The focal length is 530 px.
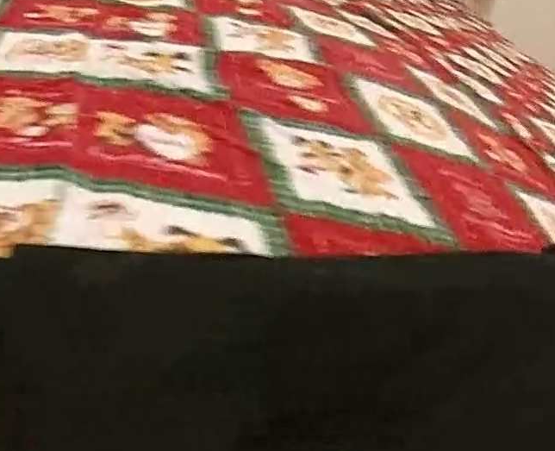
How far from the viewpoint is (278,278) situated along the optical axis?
15.9cm

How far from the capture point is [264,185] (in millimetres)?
221

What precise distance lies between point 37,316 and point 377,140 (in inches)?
9.06

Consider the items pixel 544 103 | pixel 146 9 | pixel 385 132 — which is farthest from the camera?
pixel 544 103

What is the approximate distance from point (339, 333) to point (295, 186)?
0.092m

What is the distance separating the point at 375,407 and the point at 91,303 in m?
0.083

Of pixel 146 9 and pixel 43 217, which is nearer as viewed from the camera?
pixel 43 217

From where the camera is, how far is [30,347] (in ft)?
0.384

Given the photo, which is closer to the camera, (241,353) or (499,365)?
(241,353)

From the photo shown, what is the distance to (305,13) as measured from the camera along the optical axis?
0.516 meters

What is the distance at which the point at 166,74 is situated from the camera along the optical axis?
292 millimetres

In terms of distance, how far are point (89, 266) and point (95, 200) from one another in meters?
0.039

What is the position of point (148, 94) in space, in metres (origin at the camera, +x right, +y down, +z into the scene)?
(-0.064, -0.069, 0.265)

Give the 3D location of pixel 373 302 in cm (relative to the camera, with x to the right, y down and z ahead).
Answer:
(3.0, 2.3, 16.2)

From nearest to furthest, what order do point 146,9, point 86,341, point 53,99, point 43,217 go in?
1. point 86,341
2. point 43,217
3. point 53,99
4. point 146,9

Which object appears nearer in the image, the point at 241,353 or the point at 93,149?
the point at 241,353

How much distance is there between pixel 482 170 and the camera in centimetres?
33.8

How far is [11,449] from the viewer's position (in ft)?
0.313

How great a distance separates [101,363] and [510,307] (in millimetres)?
148

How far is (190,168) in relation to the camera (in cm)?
21.4

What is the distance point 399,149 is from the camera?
0.305 m

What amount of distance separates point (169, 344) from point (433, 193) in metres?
0.189

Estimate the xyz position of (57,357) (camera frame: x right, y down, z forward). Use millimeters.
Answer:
(-53, 32, 117)
